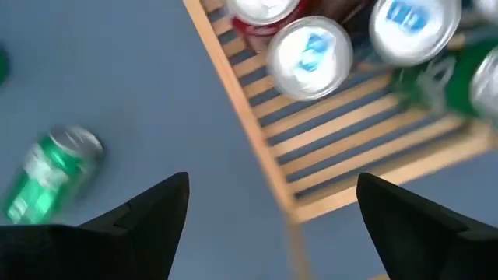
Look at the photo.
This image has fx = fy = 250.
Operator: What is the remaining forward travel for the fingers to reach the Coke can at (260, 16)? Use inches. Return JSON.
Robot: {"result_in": 3.7}
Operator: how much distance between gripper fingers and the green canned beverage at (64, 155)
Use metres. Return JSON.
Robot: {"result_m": 0.271}
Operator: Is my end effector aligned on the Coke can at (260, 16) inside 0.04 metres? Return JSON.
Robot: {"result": false}
